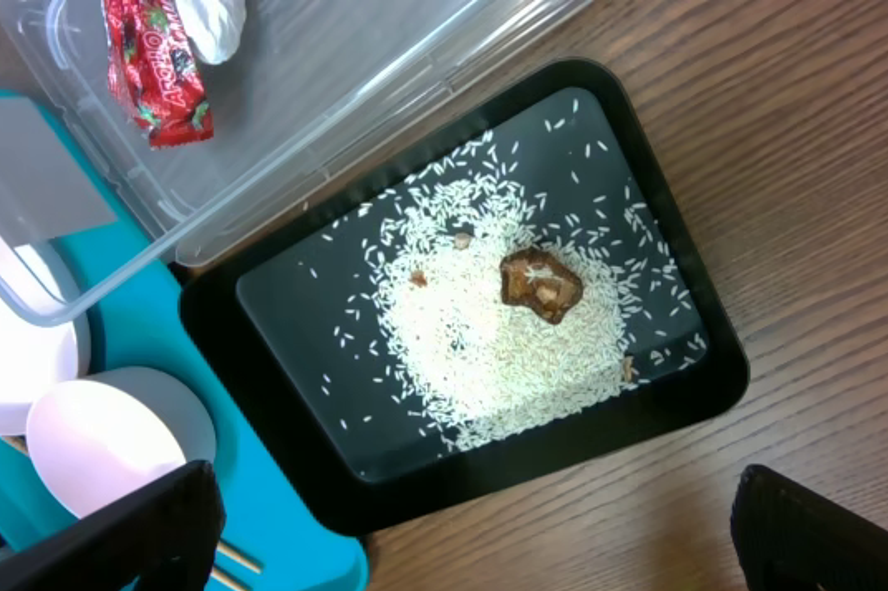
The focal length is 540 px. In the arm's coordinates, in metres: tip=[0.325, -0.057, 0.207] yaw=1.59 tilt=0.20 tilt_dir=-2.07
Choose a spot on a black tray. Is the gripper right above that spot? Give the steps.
Black tray: at (358, 502)
Where the gripper would land: (543, 235)
Gap right in the image: about -0.114 m
Gap up in the image: about -0.184 m
Image right, in the arm's axes = (cos(yaw), sin(yaw)) = (cos(1.59), sin(1.59)) = (-0.019, 1.000)
Image up, in the arm's axes = (-sin(yaw), cos(yaw)) = (-1.000, -0.019)
Move = gap right * image right + gap up * image up = -0.114 * (-0.019, 1.000) + (-0.184) * (-1.000, -0.019) = (0.186, -0.111) m
Goal = tip + move = (0.325, -0.057) + (0.186, -0.111) = (0.511, -0.168) m
Length of the move = sqrt(0.186^2 + (-0.111)^2) = 0.217 m
Lined up (within 0.02 m)? 0.217 >= 0.02, so no
